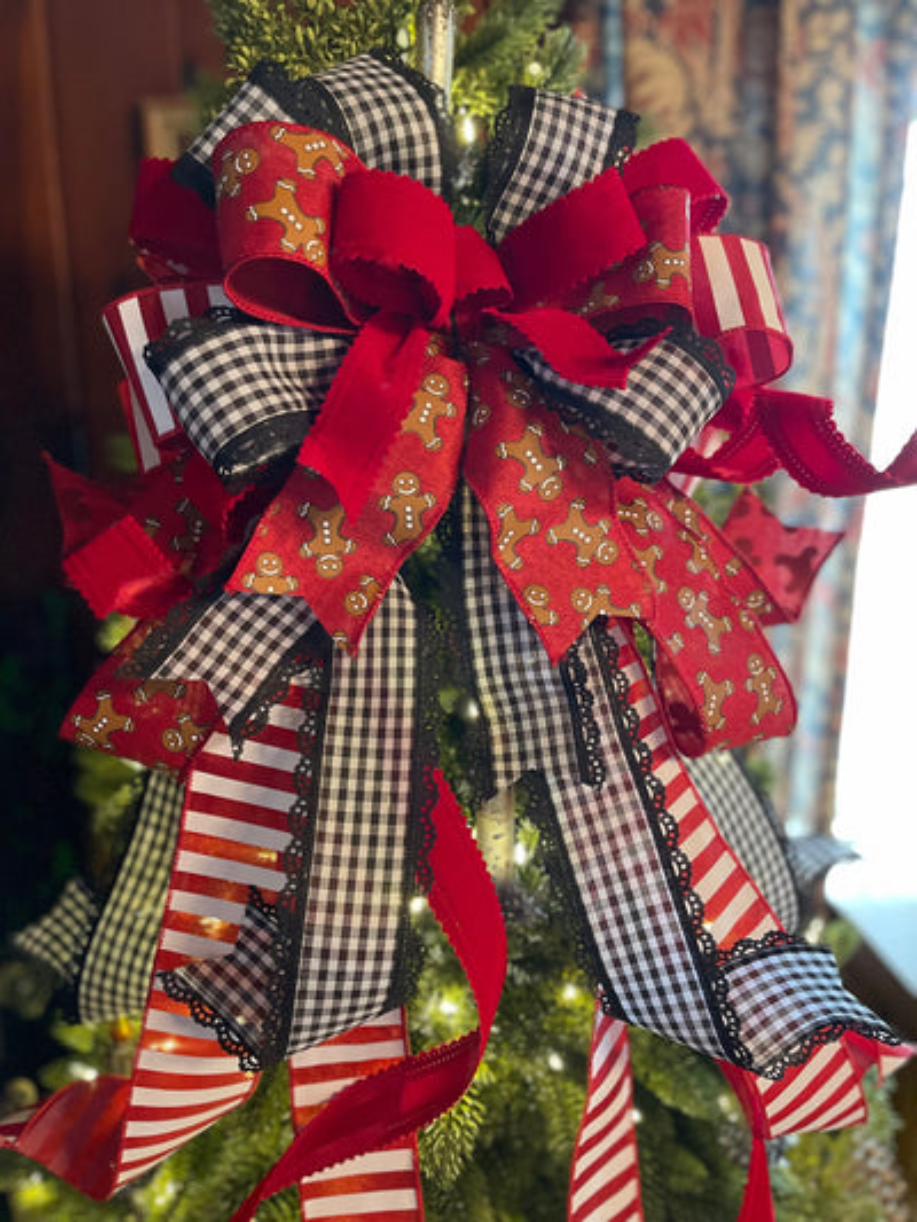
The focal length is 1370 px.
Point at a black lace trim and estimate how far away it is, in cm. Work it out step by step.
Pixel: (668, 847)
Edges: (594, 627), (746, 1067)
Span in pixels = √((746 - 594)² + (1067 - 627)²) = 466 px
Real span ≈ 21.4 cm
Depth = focal length · real span / span in pixels = 1370 · 21.4 / 466 = 62.9 cm
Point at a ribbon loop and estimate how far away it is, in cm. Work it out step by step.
Pixel: (395, 246)
Edges: (356, 173), (439, 326)
Span in pixels = √((439 - 356)² + (326 - 173)²) = 174 px
Real span ≈ 7.3 cm
Depth = focal length · real span / span in pixels = 1370 · 7.3 / 174 = 57.5 cm
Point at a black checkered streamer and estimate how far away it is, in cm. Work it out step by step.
Pixel: (581, 812)
Edges: (466, 491), (695, 1046)
Span in pixels = √((695 - 466)² + (1046 - 491)²) = 600 px
Real span ≈ 27.4 cm
Depth = focal length · real span / span in pixels = 1370 · 27.4 / 600 = 62.6 cm
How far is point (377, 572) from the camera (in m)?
0.582
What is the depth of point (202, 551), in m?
0.661
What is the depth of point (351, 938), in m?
0.605
